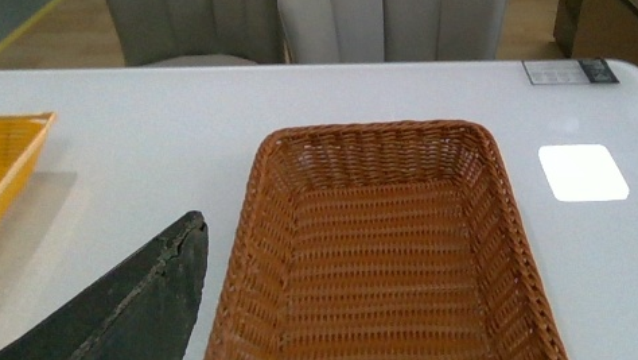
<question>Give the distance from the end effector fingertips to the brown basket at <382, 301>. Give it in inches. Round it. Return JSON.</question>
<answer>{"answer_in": 15}</answer>
